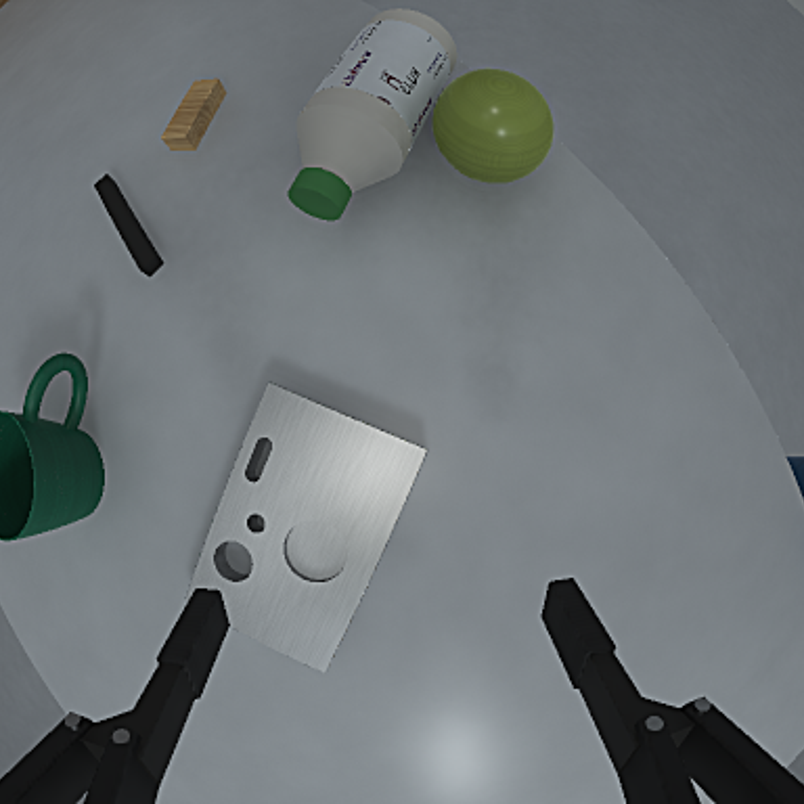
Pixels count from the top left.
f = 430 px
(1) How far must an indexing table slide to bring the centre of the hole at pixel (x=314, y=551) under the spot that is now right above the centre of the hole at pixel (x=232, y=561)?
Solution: 44 mm
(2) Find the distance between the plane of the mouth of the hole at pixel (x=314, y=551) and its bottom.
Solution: 5 mm
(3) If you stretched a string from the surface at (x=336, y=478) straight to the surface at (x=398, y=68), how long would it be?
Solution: 213 mm
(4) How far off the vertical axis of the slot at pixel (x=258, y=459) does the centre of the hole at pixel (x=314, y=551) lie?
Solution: 53 mm
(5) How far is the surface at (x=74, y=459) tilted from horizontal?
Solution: 84 degrees
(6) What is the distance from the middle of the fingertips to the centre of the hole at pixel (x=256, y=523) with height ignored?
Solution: 70 mm
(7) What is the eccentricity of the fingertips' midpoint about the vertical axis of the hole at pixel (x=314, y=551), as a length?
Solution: 39 mm
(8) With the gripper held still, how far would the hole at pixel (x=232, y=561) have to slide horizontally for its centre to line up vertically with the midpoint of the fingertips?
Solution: 82 mm
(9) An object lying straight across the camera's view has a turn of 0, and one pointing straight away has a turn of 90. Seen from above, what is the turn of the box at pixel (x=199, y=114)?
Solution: 76 degrees
